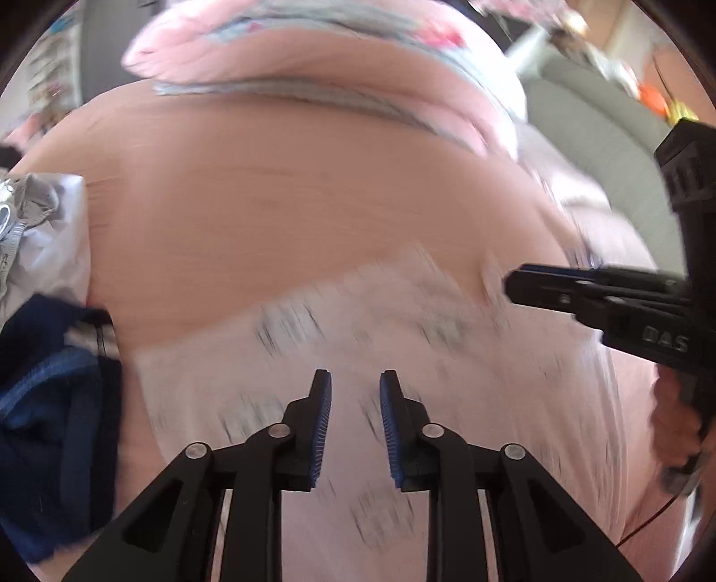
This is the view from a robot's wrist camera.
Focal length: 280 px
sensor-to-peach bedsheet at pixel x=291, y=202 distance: 262 mm
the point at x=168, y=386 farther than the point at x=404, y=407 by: 54 mm
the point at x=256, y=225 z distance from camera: 234 mm
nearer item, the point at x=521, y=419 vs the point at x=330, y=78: the point at x=521, y=419
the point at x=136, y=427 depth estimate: 123 mm
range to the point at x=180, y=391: 146 mm
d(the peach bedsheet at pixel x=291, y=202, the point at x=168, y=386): 205 mm
